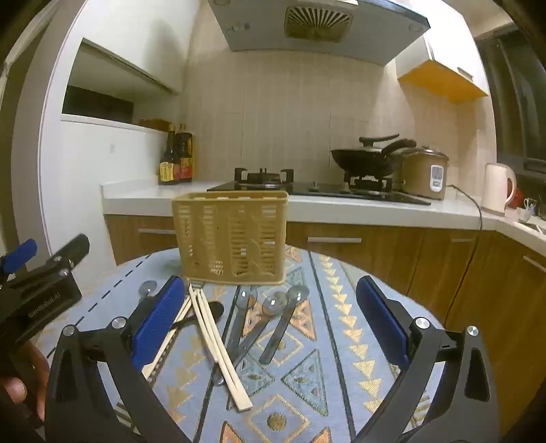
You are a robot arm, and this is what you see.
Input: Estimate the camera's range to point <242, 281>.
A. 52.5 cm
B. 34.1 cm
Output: B.
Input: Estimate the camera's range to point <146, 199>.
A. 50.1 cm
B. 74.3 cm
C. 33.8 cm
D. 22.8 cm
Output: A.
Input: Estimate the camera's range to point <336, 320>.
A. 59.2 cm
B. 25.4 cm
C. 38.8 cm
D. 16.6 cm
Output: B.
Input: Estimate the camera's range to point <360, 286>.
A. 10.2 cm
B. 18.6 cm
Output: A.
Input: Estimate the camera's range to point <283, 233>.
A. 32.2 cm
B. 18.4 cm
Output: A.
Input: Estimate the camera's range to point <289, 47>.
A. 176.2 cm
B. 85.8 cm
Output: B.
